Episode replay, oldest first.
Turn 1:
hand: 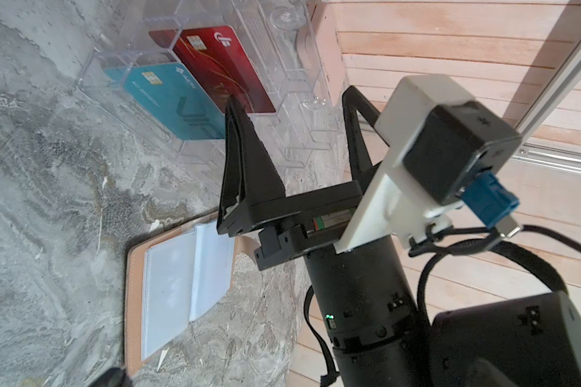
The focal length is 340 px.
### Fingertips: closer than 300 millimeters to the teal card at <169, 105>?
yes

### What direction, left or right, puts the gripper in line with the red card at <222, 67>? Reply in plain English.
Looks like left.

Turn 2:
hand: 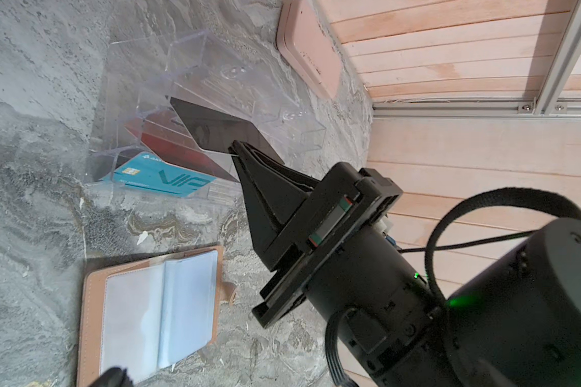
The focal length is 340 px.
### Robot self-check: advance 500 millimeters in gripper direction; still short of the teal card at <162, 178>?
no

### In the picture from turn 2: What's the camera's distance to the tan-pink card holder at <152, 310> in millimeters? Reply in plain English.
That's 301 millimeters.

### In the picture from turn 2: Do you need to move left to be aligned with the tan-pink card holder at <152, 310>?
yes

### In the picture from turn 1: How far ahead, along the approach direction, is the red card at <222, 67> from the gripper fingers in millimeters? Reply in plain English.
163 millimeters or so.

